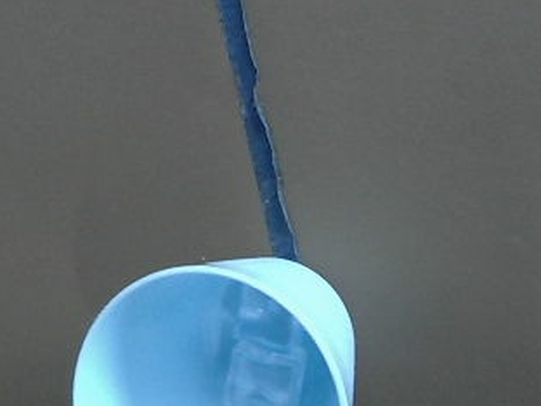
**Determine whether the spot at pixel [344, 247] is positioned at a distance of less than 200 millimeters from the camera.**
No.

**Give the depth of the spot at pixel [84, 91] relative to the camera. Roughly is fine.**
309 millimeters.

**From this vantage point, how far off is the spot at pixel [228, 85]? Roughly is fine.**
295 millimeters.

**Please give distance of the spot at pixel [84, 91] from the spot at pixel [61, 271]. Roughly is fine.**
72 millimeters.

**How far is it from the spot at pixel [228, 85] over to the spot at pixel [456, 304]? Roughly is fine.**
111 millimeters.

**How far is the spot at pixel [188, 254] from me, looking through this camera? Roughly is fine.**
305 millimeters.

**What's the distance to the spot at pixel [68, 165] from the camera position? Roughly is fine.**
314 millimeters.

